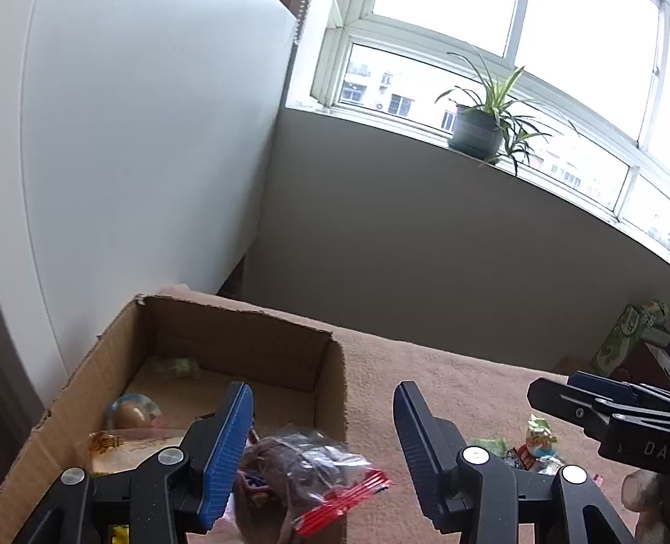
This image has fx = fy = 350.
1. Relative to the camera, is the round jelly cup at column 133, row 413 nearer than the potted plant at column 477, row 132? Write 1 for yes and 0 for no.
1
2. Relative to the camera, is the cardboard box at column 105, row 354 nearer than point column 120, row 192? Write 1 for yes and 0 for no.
1
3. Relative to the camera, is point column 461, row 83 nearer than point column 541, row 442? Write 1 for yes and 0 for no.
0
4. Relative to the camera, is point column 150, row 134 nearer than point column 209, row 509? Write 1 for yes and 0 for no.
0
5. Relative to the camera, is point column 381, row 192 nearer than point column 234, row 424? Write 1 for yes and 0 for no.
0
